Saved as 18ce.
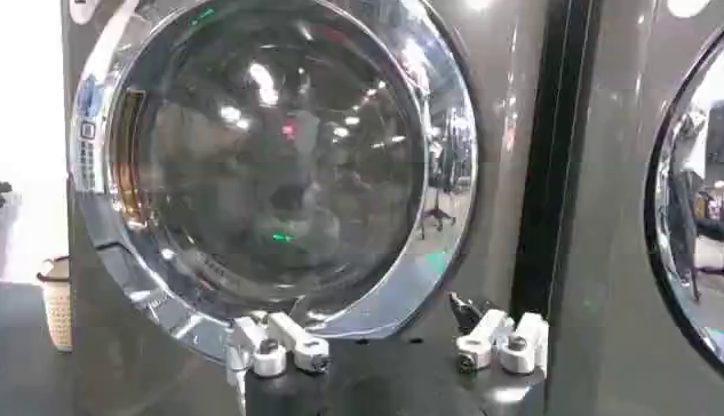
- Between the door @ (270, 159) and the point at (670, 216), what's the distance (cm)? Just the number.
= 52.6
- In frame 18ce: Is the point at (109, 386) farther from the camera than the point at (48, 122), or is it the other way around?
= point at (48, 122)
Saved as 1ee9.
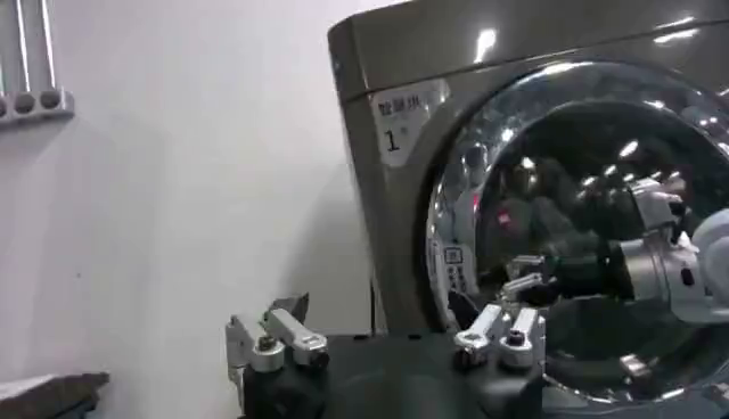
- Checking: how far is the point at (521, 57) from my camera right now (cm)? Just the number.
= 58.5
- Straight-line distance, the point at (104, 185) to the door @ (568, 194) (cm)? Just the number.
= 153.9
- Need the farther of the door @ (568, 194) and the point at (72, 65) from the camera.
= point at (72, 65)
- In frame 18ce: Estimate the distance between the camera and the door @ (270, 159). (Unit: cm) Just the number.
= 56.0
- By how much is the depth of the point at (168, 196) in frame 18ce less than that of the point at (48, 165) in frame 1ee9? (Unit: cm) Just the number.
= 85.1
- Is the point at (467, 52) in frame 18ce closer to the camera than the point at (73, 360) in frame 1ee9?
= Yes
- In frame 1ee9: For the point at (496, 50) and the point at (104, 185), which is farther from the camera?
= point at (104, 185)
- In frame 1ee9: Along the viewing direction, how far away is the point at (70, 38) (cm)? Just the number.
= 145.8
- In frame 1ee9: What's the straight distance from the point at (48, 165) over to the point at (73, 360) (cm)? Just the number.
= 73.5
